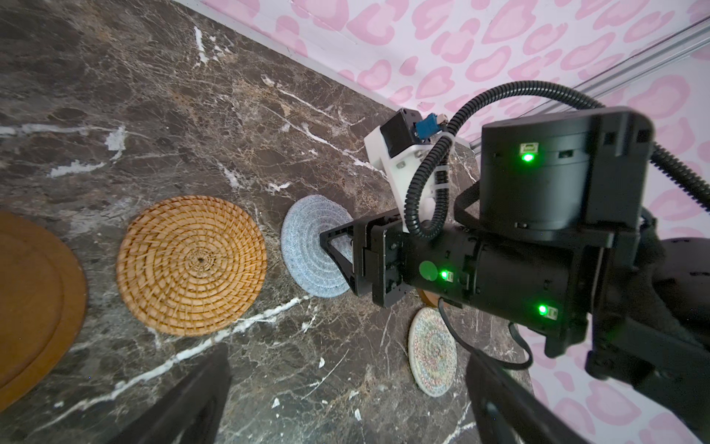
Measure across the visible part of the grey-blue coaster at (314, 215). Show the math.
Physical span ~ 10.5 cm
Edge pixels: (313, 294), (318, 195)
Span in the image = sqrt((318 - 313)**2 + (294 - 195)**2) = 99 px
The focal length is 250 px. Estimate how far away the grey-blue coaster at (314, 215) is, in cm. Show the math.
Distance from the camera = focal length * physical span / span in the image = 250 * 10.5 / 99 = 26.5 cm
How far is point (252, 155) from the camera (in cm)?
26.0
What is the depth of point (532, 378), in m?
0.588
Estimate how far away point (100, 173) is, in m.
0.182
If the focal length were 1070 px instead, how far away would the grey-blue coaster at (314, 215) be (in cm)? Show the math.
Distance from the camera = focal length * physical span / span in the image = 1070 * 10.5 / 99 = 113.5 cm
